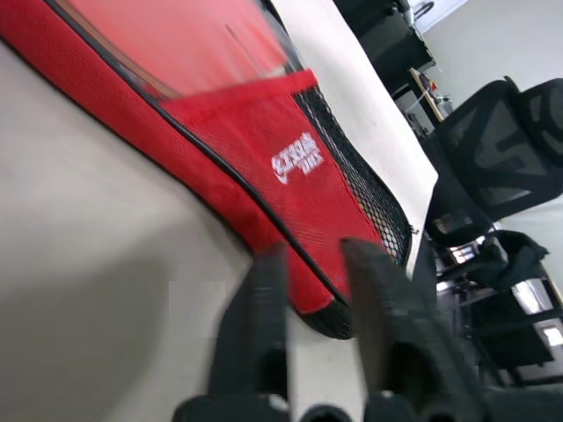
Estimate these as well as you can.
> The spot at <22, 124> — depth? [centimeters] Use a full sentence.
In this image, the depth of the spot at <22, 124> is roughly 10.4 centimeters.
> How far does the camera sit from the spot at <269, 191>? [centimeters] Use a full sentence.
Along the camera's viewing axis, the spot at <269, 191> is 14.6 centimeters out.
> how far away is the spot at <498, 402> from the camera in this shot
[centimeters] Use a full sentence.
The range from the camera to the spot at <498, 402> is 5.2 centimeters.
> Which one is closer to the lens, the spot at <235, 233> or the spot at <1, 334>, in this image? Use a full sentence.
Looking at the spot at <235, 233> and the spot at <1, 334>, the camera sits closer to the spot at <1, 334>.
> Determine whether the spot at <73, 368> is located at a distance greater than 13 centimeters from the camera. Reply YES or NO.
NO
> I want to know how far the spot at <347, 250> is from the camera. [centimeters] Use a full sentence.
The distance between the lens and the spot at <347, 250> is 10.3 centimeters.
